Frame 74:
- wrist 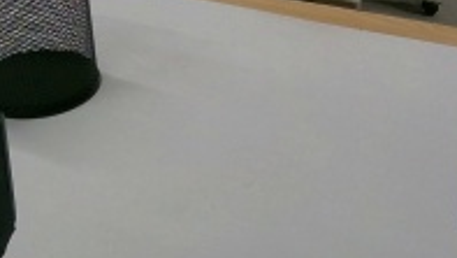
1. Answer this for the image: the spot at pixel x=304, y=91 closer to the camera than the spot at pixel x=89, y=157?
no
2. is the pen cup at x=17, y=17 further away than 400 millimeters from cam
no
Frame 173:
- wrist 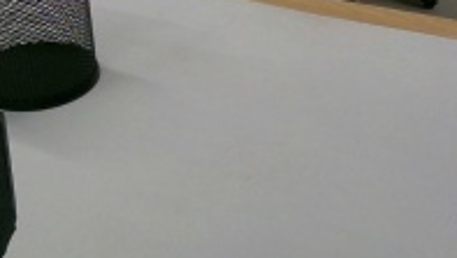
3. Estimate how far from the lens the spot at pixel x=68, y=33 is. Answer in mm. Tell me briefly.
Approximately 286 millimeters.
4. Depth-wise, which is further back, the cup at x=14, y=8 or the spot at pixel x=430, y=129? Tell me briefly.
The spot at pixel x=430, y=129, I'd say.
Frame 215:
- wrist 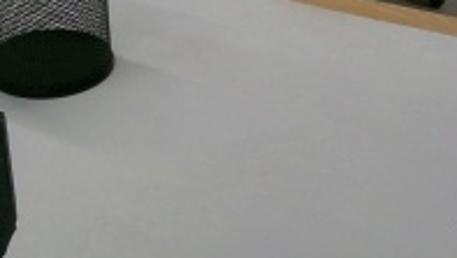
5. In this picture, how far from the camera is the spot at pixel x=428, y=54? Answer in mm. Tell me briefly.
Its depth is about 373 millimeters.
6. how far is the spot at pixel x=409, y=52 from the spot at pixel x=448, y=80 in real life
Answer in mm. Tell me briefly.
Estimated: 41 millimeters.
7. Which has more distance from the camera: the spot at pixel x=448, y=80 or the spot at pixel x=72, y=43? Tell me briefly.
Farther: the spot at pixel x=448, y=80
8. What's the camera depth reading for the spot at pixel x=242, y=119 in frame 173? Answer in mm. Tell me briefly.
Approximately 300 millimeters.
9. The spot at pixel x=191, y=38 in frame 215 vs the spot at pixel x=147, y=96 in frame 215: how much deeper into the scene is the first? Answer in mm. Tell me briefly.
Just about 65 millimeters.
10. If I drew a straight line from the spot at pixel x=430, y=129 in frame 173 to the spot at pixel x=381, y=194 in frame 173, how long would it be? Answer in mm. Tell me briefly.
I get 71 millimeters.
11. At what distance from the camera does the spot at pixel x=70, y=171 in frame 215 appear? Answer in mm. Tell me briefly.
I'd estimate 245 millimeters.
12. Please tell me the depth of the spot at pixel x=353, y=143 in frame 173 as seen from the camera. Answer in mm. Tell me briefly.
Depth: 285 millimeters.
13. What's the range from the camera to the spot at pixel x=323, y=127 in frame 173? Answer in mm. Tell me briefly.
About 298 millimeters from the camera.
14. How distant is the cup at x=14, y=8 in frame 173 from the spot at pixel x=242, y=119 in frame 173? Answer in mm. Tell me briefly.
About 141 millimeters apart.
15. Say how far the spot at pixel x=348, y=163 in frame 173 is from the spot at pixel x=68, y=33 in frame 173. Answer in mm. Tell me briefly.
About 173 millimeters apart.
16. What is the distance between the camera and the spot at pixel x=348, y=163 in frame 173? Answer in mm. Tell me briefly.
271 millimeters.
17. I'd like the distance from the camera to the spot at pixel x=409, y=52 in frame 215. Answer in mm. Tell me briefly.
Maybe 376 millimeters.
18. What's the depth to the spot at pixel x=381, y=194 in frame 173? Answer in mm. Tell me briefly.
252 millimeters, roughly.
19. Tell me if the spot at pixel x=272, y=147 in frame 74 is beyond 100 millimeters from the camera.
yes
